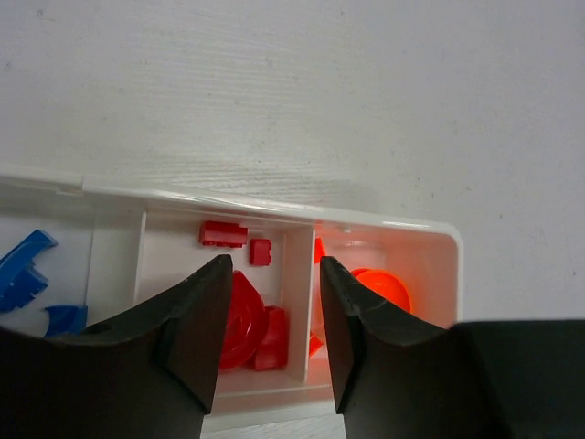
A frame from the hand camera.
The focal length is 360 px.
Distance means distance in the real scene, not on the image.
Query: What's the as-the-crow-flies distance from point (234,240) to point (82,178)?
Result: around 84 millimeters
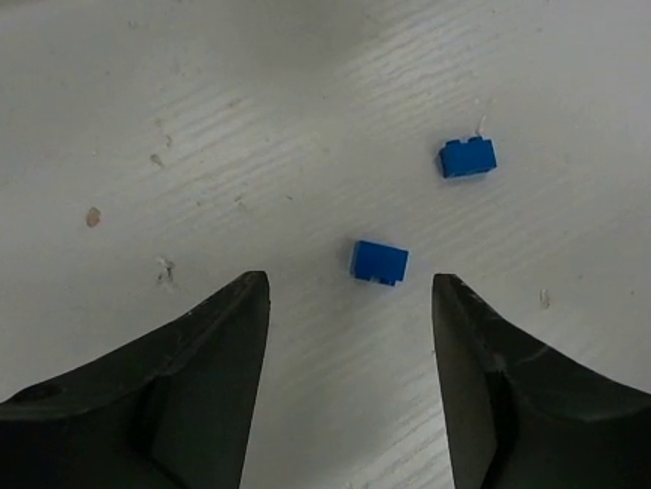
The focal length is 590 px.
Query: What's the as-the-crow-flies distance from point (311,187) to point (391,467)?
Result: around 89 millimeters
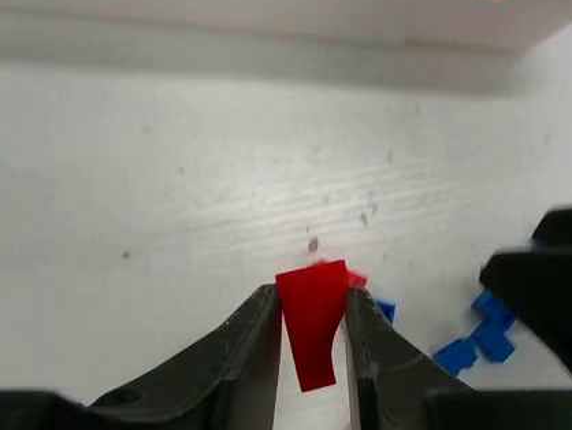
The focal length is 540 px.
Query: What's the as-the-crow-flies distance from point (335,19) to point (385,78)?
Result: around 35 millimeters
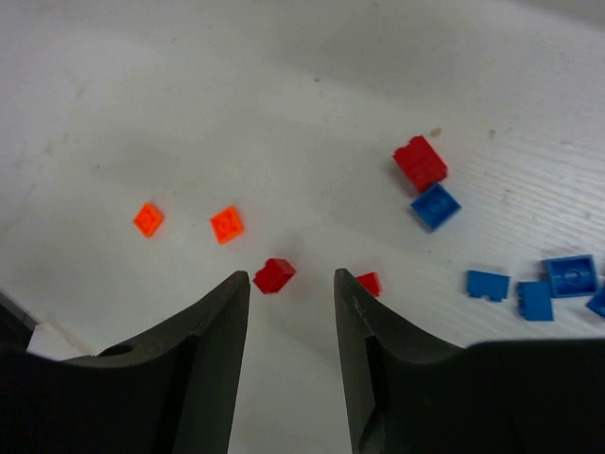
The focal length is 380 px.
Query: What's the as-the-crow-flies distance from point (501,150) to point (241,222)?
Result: around 134 millimeters
